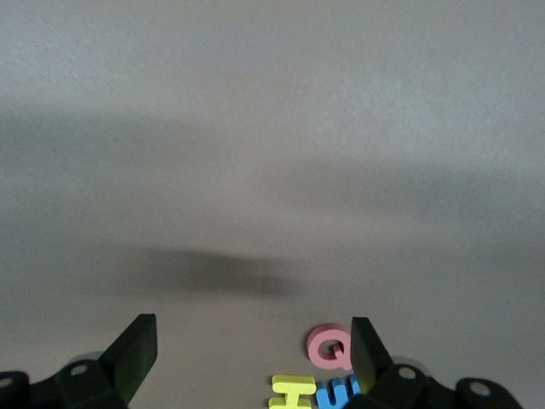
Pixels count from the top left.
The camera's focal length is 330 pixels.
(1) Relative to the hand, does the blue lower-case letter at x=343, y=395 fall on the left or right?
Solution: Right.
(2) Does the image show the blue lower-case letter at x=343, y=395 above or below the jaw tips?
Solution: Below.
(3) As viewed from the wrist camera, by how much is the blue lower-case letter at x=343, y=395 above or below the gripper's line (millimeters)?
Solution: Down by 82 mm.
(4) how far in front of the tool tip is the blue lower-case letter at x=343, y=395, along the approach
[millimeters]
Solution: 70 mm.
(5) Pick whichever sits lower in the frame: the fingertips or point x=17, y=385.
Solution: Point x=17, y=385.
